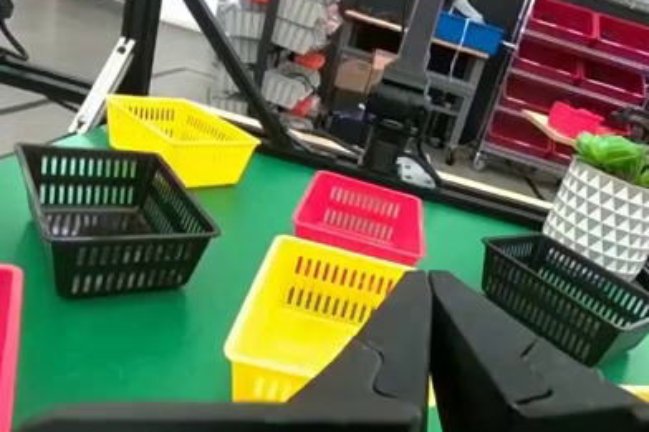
1. Is 0.2 m more than the distance from the fingertips to the black basket at (136, 257)?
No
2. Is 0.3 m more than the distance from the fingertips to the red basket at (358, 216)?
No
